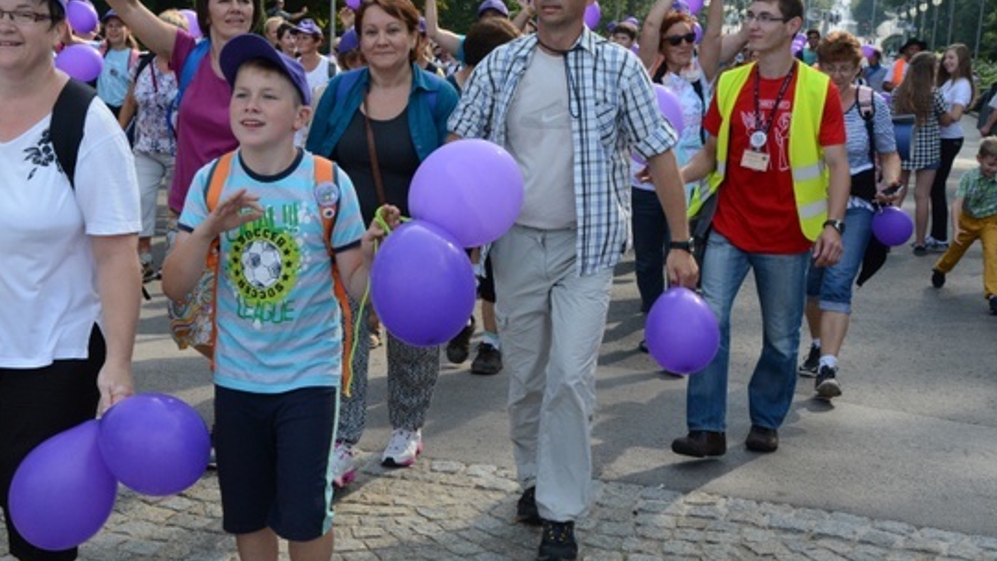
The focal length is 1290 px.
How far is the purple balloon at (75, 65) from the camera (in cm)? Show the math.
Edge pixels: (54, 62), (103, 62)
Actual size ≈ 34.8 cm
Apparent size = 103 − 54 = 49 px
Depth = focal length × actual size / apparent size = 1290 × 34.8 / 49 = 916.2 cm
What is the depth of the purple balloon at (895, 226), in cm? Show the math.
Edge pixels: (871, 226), (913, 226)
Actual size ≈ 25.9 cm
Apparent size = 913 − 871 = 42 px
Depth = focal length × actual size / apparent size = 1290 × 25.9 / 42 = 795.5 cm
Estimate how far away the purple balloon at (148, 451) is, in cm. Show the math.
Edge pixels: (98, 446), (211, 446)
Actual size ≈ 27.2 cm
Apparent size = 211 − 98 = 113 px
Depth = focal length × actual size / apparent size = 1290 × 27.2 / 113 = 310.5 cm
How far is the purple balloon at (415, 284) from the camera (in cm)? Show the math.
Edge pixels: (420, 221), (420, 347)
Actual size ≈ 34.0 cm
Apparent size = 347 − 221 = 126 px
Depth = focal length × actual size / apparent size = 1290 × 34.0 / 126 = 348.1 cm
